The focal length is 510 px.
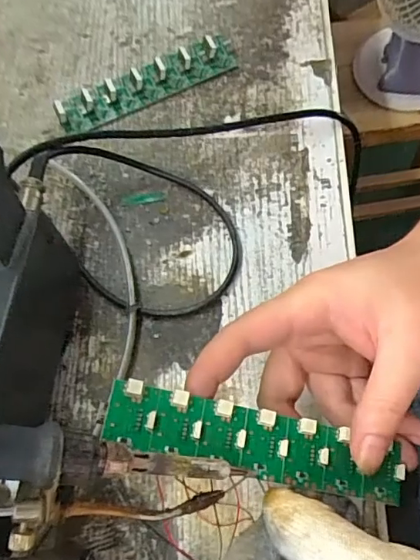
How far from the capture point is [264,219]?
1.167ft

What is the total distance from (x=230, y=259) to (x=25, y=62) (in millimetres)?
239

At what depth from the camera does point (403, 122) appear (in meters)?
0.791

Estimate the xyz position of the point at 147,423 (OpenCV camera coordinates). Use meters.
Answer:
(-0.026, 0.060, 0.207)

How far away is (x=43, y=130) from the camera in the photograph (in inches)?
16.20

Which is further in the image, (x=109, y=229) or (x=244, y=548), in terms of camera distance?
(x=109, y=229)

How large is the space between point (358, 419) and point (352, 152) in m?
0.234

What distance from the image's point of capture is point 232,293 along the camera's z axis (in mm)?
331

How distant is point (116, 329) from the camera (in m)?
0.329

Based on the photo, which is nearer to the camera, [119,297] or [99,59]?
[119,297]

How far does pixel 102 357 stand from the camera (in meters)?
0.320

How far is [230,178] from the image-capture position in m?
0.373

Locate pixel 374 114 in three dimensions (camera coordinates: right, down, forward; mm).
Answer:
(242, -237, 794)

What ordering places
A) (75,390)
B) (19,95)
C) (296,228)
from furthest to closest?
(19,95), (296,228), (75,390)

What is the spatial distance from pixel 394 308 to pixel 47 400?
210mm

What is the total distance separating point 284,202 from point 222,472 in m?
0.213

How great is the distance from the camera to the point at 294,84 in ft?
1.335

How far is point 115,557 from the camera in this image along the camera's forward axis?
26.1 cm

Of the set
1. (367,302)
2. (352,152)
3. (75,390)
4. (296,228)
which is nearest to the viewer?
(367,302)

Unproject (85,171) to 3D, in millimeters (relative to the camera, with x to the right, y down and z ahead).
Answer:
(-87, -74, 388)

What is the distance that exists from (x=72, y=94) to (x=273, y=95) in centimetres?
15.2

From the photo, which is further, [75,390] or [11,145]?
[11,145]

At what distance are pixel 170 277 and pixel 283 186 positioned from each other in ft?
0.332
